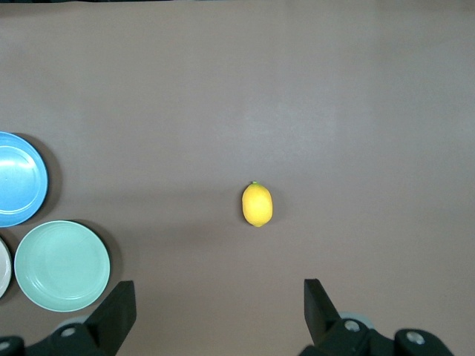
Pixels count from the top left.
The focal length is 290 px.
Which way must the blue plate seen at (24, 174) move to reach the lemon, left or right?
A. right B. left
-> A. right
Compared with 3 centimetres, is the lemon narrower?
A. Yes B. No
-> B. No
